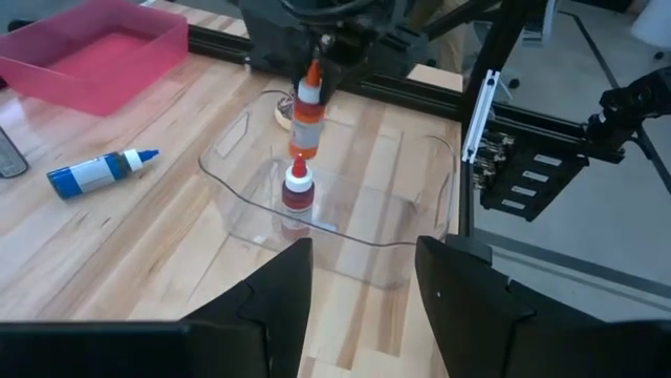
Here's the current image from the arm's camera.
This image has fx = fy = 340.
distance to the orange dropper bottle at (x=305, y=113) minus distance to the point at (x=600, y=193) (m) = -1.559
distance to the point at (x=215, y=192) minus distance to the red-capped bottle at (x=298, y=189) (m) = 0.100
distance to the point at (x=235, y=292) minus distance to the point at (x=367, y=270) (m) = -0.328
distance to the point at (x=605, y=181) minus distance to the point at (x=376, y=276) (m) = 1.604
